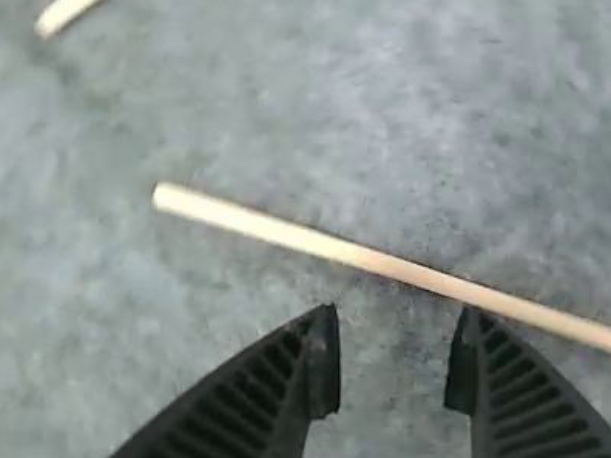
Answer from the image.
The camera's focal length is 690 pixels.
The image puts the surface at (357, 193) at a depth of 7 in.
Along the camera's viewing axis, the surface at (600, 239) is 8 in out.
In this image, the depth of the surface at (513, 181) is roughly 8 in.
